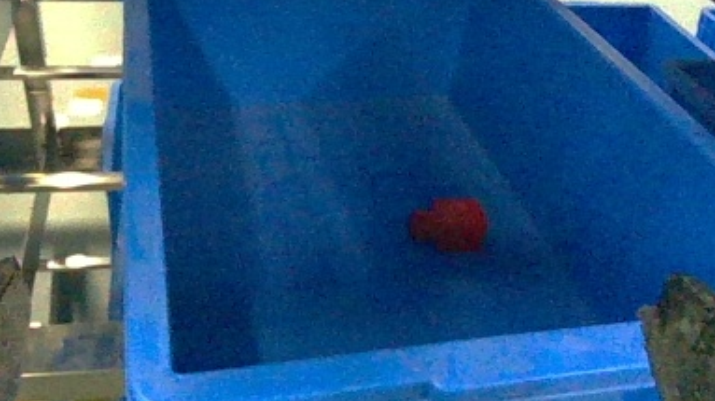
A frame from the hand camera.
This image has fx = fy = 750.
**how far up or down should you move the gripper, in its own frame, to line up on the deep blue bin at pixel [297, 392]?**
160 mm down

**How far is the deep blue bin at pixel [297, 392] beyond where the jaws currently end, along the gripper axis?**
115 mm

